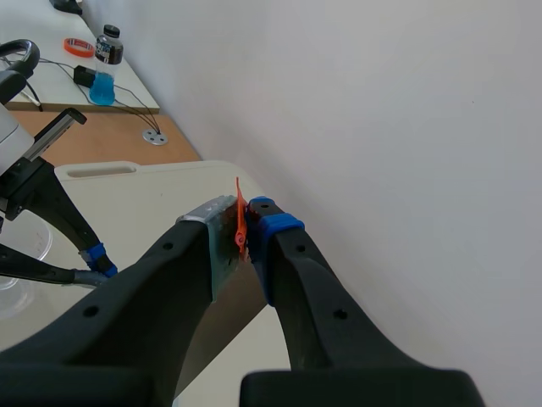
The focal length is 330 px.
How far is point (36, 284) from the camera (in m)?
0.359
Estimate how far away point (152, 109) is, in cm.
108.2
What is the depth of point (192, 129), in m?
1.032
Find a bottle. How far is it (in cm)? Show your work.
Pixel: (107, 55)
Edge pixels: (102, 105), (112, 26)
Size in the image = √((112 - 102)² + (105 - 26)²) = 80 px
Actual size ≈ 22.4 cm
Distance = focal length · actual size / size in the image = 330 · 22.4 / 80 = 92.4 cm
